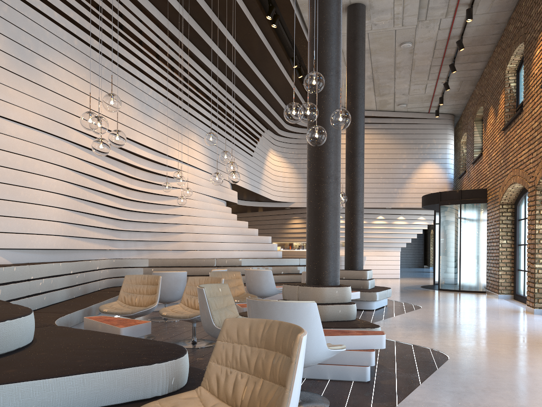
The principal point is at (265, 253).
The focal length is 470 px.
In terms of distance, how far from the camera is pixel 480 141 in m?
14.5

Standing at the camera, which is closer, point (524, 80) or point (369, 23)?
point (524, 80)

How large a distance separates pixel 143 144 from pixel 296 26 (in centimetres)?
463

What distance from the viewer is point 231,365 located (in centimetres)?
219

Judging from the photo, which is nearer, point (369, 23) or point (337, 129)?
point (337, 129)

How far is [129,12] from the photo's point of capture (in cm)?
768

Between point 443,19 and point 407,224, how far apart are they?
9505 millimetres

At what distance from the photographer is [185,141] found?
9.59 m

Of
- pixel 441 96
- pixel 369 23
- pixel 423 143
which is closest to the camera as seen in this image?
pixel 369 23

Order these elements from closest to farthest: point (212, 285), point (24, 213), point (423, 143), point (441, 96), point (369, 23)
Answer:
point (212, 285) → point (24, 213) → point (369, 23) → point (441, 96) → point (423, 143)

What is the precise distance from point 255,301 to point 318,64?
10.2ft

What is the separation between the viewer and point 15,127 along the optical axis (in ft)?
17.4

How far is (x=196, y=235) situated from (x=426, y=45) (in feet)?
24.1

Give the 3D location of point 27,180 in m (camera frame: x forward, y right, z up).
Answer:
(5.46, -2.78, 0.85)

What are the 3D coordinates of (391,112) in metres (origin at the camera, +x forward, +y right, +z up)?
(16.81, 4.55, 5.09)

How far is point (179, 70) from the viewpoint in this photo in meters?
9.44

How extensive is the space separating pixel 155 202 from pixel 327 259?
16.4ft

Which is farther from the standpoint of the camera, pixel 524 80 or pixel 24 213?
pixel 524 80

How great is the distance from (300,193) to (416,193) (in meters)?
4.24

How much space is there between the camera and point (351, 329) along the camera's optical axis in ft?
14.7

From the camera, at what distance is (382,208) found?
692 inches

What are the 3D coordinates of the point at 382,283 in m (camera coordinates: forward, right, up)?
(15.73, 3.94, -1.00)

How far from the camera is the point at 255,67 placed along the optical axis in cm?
1183
